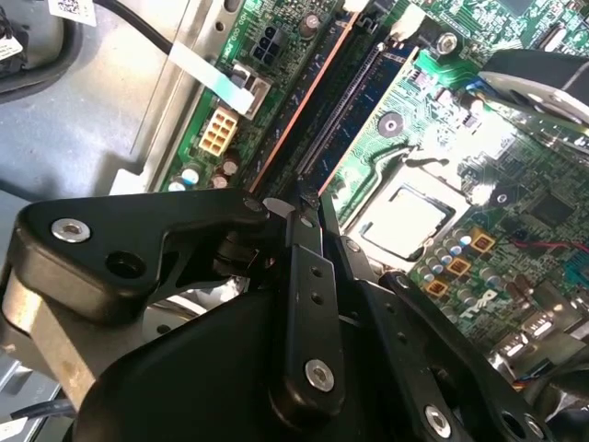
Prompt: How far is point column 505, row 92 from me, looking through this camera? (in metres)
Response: The depth is 0.134 metres.

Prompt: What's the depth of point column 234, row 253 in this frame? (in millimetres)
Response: Maybe 108 millimetres.

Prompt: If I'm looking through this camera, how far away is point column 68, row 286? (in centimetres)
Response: Approximately 6.4 centimetres.

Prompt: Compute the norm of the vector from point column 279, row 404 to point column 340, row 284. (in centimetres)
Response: Just about 5.3 centimetres.

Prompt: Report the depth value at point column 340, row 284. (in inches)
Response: Estimated at 4.3 inches.

